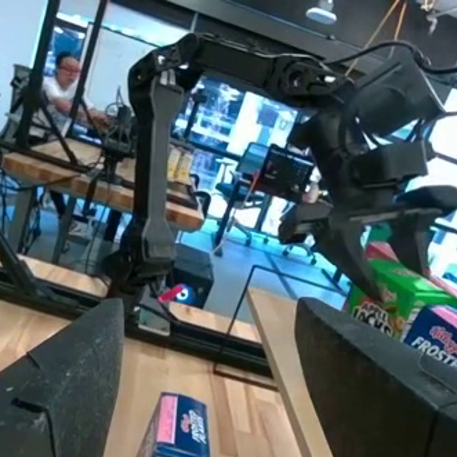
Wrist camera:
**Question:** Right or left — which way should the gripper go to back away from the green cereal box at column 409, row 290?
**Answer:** left

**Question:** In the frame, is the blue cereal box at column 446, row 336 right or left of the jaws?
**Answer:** right

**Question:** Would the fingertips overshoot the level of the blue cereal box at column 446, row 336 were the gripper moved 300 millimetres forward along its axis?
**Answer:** yep

